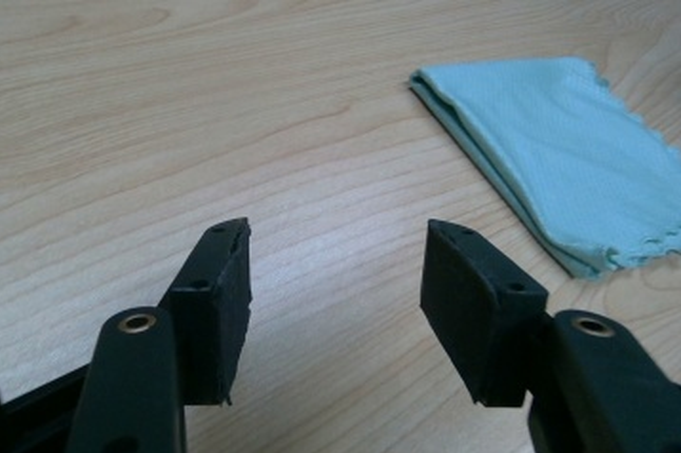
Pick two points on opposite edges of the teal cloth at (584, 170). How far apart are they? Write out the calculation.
True size ~ 12.2 cm
Endpoints: (478, 64), (666, 252)
Size in the image = sqrt((666 - 478)**2 + (252 - 64)**2) = 266 px
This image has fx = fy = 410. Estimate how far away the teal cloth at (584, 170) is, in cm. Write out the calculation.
Distance from the camera = focal length * true size / size in the image = 410 * 12.2 / 266 = 18.8 cm
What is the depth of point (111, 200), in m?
0.136
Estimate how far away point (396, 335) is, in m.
0.128
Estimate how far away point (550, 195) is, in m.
0.181
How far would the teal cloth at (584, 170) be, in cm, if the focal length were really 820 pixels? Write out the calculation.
Distance from the camera = focal length * true size / size in the image = 820 * 12.2 / 266 = 37.6 cm
